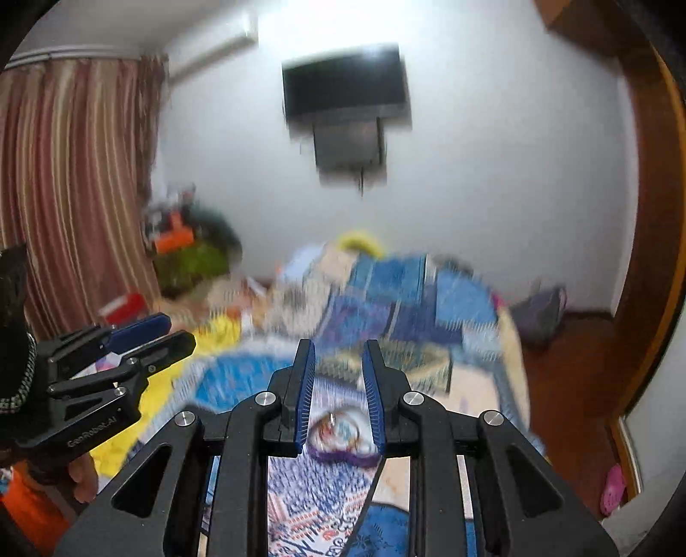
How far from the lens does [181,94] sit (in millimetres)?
1541

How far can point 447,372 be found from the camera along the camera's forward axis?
0.437 m

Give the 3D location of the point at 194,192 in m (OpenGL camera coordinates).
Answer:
(-1.145, 0.745, -1.865)

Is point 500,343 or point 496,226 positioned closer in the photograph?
point 500,343

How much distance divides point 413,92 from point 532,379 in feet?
5.571

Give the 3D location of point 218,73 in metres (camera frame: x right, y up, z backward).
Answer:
(-0.889, 1.608, -1.399)

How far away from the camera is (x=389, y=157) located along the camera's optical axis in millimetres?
1384

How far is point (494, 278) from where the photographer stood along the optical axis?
1.477 metres

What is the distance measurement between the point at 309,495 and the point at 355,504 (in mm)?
58

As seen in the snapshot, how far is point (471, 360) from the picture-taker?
0.478 m

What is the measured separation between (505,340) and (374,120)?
1260mm

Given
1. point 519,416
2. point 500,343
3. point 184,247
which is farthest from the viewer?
point 184,247

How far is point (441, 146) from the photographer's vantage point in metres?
1.264

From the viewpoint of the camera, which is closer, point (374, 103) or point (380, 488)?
point (380, 488)

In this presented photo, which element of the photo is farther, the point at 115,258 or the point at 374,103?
the point at 115,258

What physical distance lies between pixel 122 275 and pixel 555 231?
295.7 cm

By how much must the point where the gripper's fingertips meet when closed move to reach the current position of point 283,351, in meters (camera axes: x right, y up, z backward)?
(-0.133, -0.143, -0.537)

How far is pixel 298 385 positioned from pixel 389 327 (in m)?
0.645

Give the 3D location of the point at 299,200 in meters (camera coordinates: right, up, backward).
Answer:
(-0.227, 0.537, -1.661)

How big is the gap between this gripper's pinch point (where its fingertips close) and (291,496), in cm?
25.8

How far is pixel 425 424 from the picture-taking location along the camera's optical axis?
64mm

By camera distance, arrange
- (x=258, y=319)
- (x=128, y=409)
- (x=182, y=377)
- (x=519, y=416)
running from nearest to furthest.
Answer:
(x=128, y=409) < (x=519, y=416) < (x=182, y=377) < (x=258, y=319)

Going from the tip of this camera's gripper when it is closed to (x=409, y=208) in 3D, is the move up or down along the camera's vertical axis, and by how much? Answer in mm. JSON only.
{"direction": "up", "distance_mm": 479}

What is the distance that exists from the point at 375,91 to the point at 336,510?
1647mm

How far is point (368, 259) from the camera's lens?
3.246 feet

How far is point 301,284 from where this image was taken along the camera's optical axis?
855mm

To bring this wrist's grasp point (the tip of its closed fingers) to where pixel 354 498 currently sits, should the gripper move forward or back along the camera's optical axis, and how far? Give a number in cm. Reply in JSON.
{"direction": "forward", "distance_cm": 10.7}
